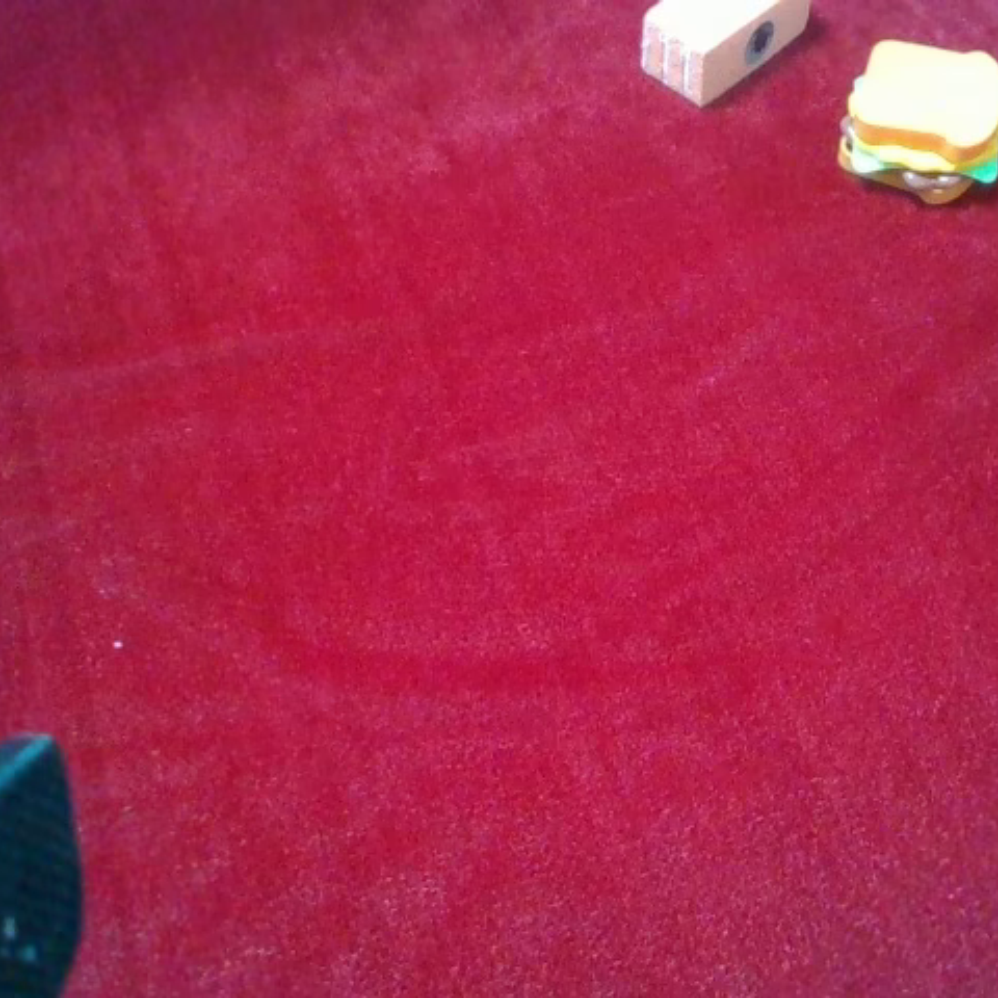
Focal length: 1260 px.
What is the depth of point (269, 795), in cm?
37.0
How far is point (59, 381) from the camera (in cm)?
44.5
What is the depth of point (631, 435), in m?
0.429
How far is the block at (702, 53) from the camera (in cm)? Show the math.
Physical size ≈ 5.7 cm
Opposite edges: (641, 53), (778, 53)
Size in pixels = 778 - 641 = 137 px
Distance from the camera = focal length * physical size / size in pixels = 1260 * 5.7 / 137 = 52.4 cm
